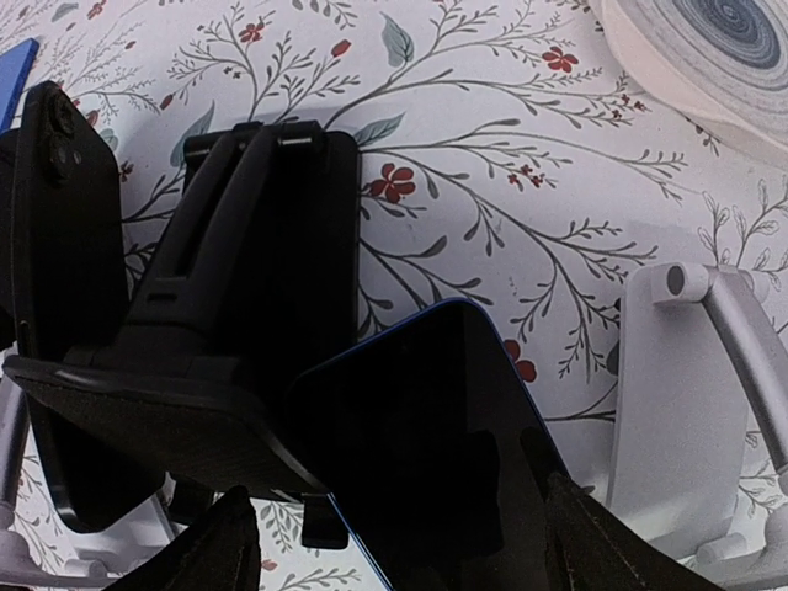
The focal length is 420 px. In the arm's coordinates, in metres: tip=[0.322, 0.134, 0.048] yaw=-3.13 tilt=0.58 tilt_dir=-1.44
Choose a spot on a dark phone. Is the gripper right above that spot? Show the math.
Dark phone: pixel (67, 239)
Going straight down, the gripper lands at: (407, 477)
Error right in the image ~ -0.101 m
Error up in the image ~ 0.072 m
Image right, in the arm's axes = (cos(yaw), sin(yaw)) = (cos(-3.13), sin(-3.13)) = (-1.000, -0.012)
Image up, in the arm's axes = (-sin(yaw), cos(yaw)) = (0.012, -1.000)
Move = error right * image right + error up * image up = -0.101 * (-1.000, -0.012) + 0.072 * (0.012, -1.000) = (0.102, -0.071) m
Goal = tip + move = (0.322, 0.134) + (0.102, -0.071) = (0.424, 0.063) m
Distance to move = sqrt(0.102**2 + (-0.071)**2) = 0.124 m
Lined up (within 0.02 m)? 0.124 >= 0.02, so no
